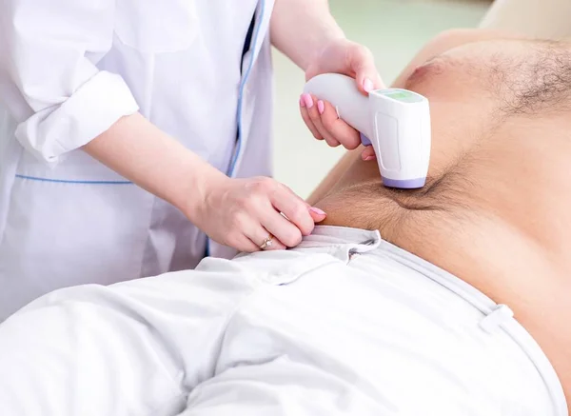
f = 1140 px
<question>Using depth, how far is the handheld laser device at [383, 126] from the spot at pixel [566, 258] in cm? Just the number.</question>
<answer>21.4</answer>
<question>Depth reading at the handheld laser device in cm? Just the number.</question>
<answer>106.3</answer>
<question>What's the z-distance of the spot at pixel [53, 73] from the camera in cm? Just the number.</question>
<answer>105.7</answer>
<question>What distance separates the spot at pixel [566, 258] from the camera in cm? Just the number.</question>
<answer>107.8</answer>
<question>How much distance separates the camera from the spot at pixel [143, 105] in cm? Just the number.</question>
<answer>115.7</answer>
<question>how far away is the spot at pixel [502, 96] from the camera in this shot
(in cm) Just the number.</question>
<answer>124.4</answer>
